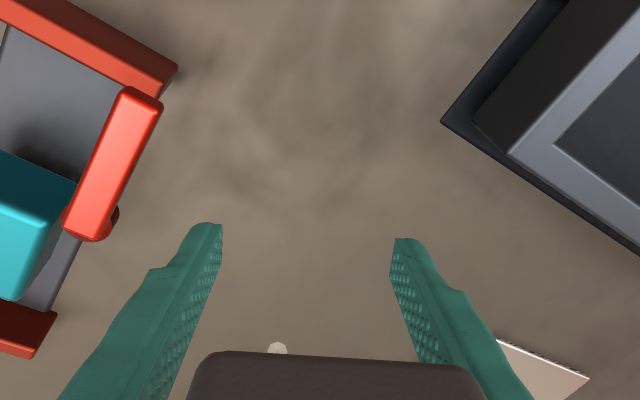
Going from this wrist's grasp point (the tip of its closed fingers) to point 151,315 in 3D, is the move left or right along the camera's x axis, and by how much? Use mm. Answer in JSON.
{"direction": "left", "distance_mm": 35}

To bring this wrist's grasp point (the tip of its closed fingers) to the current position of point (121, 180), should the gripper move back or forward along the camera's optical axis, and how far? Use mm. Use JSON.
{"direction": "back", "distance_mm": 38}

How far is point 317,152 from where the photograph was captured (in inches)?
8.56

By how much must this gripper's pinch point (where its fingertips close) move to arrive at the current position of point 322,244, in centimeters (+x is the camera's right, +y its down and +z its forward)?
(0.6, 0.6, 7.9)

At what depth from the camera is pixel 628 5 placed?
0.154 m

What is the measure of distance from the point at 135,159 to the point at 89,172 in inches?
0.55

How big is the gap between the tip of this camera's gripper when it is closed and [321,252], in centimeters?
8.3

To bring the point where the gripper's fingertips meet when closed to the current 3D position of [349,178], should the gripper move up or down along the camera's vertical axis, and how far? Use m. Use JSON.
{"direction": "up", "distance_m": 0.031}

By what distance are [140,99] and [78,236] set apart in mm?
57

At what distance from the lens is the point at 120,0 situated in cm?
17.6

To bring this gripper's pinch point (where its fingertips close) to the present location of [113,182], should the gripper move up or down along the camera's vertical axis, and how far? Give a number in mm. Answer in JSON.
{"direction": "up", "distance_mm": 25}

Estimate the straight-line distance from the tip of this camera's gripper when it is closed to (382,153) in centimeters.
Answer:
7.7

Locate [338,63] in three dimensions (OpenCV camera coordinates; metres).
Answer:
(0.008, -0.061, 0.196)

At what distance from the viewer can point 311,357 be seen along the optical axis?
1.90 inches

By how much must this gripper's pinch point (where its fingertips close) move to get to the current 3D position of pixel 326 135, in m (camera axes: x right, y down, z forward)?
(0.008, -0.051, 0.046)

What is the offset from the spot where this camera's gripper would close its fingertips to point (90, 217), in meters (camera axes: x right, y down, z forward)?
(-0.066, -0.014, -0.032)

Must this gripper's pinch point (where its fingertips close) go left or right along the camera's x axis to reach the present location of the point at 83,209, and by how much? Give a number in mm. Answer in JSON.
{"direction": "left", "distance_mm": 68}

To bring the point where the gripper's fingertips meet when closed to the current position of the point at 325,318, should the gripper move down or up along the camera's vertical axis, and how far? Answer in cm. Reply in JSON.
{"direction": "down", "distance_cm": 5.6}

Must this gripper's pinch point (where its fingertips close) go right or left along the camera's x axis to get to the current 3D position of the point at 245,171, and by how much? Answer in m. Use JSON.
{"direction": "left", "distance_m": 0.033}
